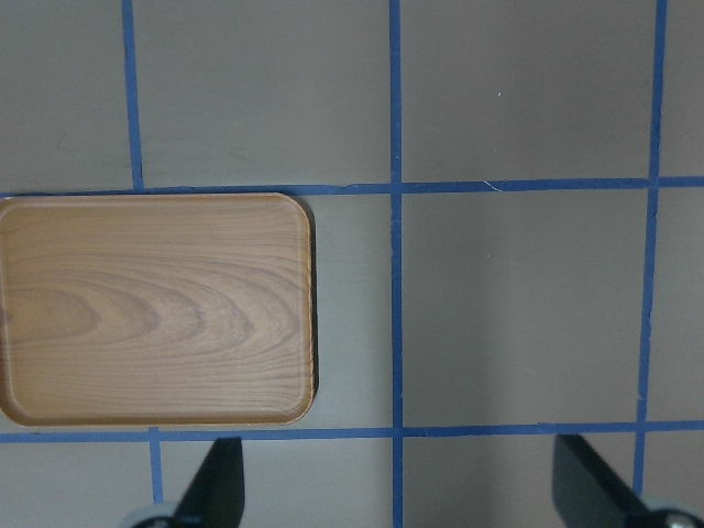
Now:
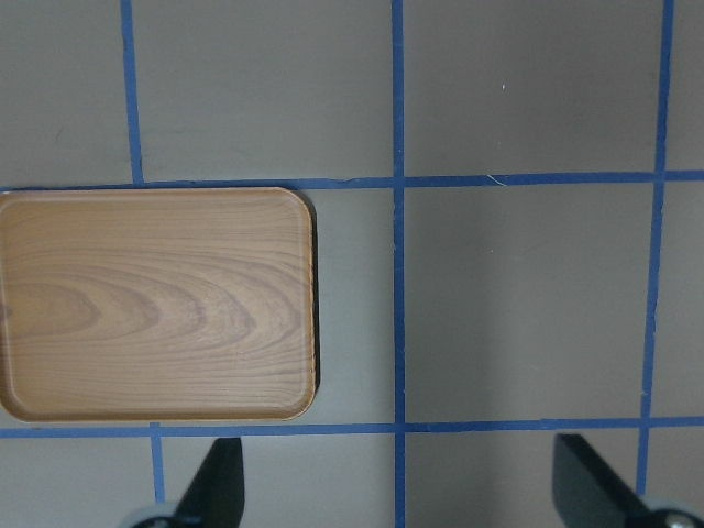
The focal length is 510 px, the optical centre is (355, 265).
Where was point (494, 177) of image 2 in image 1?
[491, 183]
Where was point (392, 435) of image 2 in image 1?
[389, 439]
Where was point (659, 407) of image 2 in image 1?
[655, 411]
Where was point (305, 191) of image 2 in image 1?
[303, 197]
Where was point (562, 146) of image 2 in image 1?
[558, 153]
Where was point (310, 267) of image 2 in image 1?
[309, 273]
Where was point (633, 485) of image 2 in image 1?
[631, 487]
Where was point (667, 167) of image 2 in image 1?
[660, 174]
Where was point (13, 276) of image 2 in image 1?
[14, 281]
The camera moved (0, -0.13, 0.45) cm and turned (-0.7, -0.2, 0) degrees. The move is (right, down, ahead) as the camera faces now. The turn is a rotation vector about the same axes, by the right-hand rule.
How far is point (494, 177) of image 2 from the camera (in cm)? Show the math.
Match in image 1: (491, 183)
Lens distortion: small
With the camera's turn undone = (491, 183) rotated by (0.7, 0.2, 0) degrees = (493, 177)
Shift in x = 493 - 494 = -1 px, too small to triangulate
Depth by eye ≈ 47.7 cm
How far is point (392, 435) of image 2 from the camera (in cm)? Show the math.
Match in image 1: (389, 439)
Lens distortion: small
With the camera's turn undone = (389, 439) rotated by (0.7, 0.2, 0) degrees = (391, 432)
Shift in y = 432 - 435 = -3 px, too small to triangulate
Depth by eye ≈ 50.8 cm
